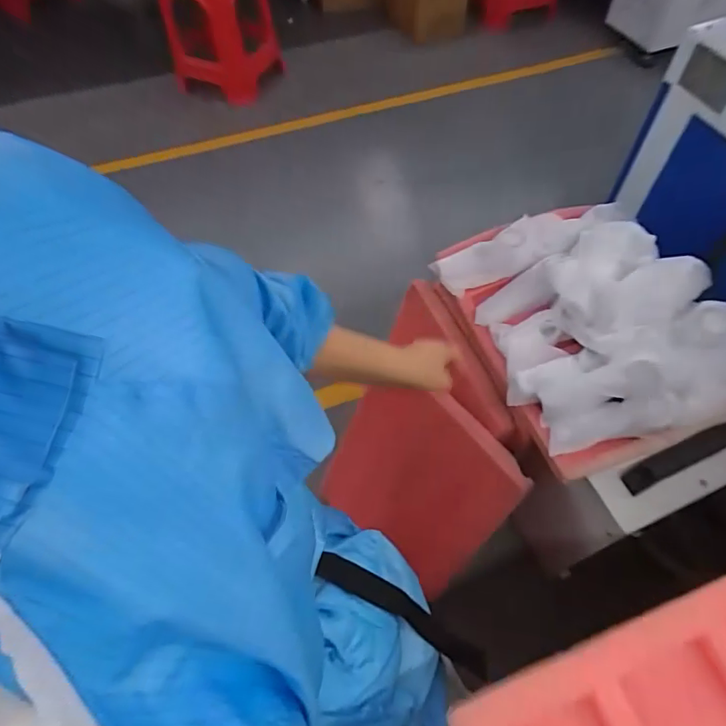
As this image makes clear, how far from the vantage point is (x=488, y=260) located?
2.669ft

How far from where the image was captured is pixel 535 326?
761mm

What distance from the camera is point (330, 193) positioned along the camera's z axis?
6.927 ft

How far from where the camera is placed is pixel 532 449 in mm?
768

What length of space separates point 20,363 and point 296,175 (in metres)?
2.11

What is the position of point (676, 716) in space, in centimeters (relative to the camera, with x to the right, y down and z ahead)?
(18.2, 20.4, 29.5)

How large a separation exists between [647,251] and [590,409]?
0.26 metres

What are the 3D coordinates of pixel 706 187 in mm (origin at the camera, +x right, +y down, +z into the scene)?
(522, -267, 716)

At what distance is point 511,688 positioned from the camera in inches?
11.96

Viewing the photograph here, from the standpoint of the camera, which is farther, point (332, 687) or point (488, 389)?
point (488, 389)

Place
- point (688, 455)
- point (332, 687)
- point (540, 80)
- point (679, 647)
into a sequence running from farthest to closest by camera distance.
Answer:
point (540, 80) → point (688, 455) → point (332, 687) → point (679, 647)

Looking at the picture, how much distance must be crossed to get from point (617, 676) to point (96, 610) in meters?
0.29

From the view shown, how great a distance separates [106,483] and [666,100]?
1.07 m

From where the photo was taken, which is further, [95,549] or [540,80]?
[540,80]

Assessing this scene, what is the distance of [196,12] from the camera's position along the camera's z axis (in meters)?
1.82

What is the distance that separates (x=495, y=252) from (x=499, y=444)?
315 mm

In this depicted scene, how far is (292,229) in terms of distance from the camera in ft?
7.17

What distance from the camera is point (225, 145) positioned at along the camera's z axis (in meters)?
1.97

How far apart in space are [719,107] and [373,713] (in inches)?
38.40

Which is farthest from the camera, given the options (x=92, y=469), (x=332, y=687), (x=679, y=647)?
(x=332, y=687)

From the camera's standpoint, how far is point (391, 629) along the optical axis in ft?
1.41

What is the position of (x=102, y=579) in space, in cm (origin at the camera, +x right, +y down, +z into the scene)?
(-8.4, 6.9, 16.7)

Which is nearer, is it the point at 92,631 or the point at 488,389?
the point at 92,631
